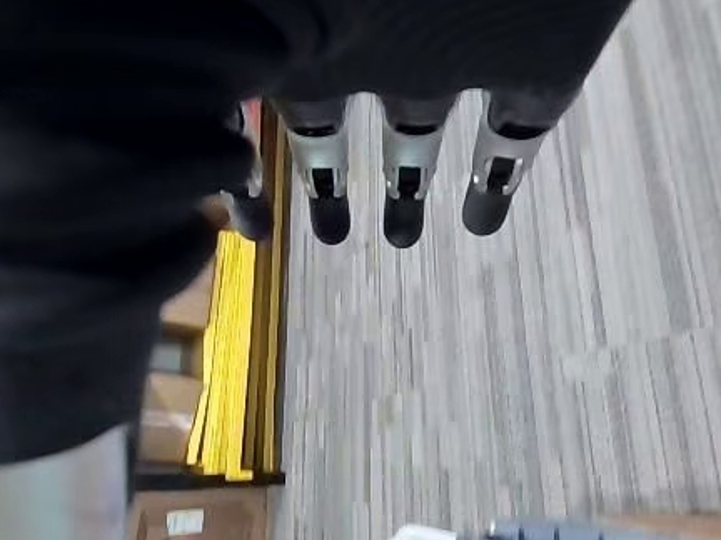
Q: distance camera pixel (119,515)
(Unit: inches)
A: 3.1
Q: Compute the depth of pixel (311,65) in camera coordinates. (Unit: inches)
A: 3.2
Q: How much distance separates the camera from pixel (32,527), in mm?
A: 67
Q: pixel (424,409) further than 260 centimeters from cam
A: no
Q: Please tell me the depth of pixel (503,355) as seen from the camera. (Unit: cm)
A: 99.5
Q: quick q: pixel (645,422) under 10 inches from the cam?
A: no
